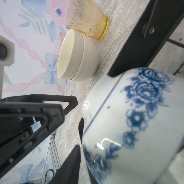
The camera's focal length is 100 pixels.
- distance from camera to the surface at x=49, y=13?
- Its depth is about 48.8 cm.
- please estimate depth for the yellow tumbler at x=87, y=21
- Approximately 24.5 cm.
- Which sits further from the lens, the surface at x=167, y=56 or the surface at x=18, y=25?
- Farther: the surface at x=18, y=25
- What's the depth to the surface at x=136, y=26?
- The surface at x=136, y=26 sits about 9.3 cm away.
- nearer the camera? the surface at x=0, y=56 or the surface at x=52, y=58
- The surface at x=0, y=56 is closer to the camera.
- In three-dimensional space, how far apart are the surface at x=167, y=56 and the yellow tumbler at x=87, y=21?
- Looks like 19.4 cm.
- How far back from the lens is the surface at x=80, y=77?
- Depth: 25.4 cm.
